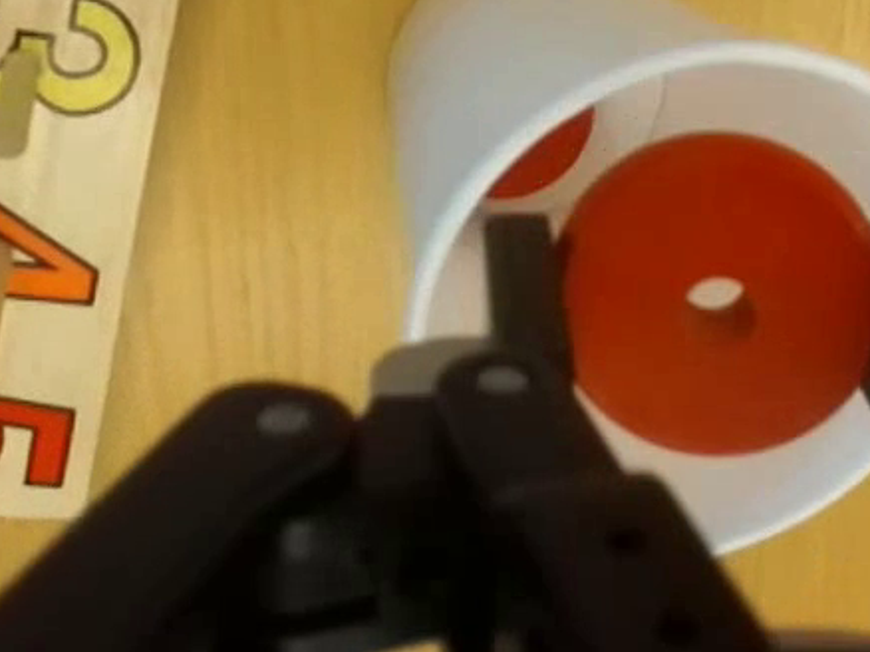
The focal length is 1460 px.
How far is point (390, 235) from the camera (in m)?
0.323
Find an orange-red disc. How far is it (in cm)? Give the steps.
Pixel: (714, 233)
Edge pixels: (717, 133), (728, 455)
Size in pixels = sqrt((728 - 717)^2 + (455 - 133)^2) = 322 px
True size: about 3.7 cm
Depth = focal length * true size / size in pixels = 1460 * 3.7 / 322 = 16.8 cm
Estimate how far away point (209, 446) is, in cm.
11.4
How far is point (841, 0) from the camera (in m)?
0.327
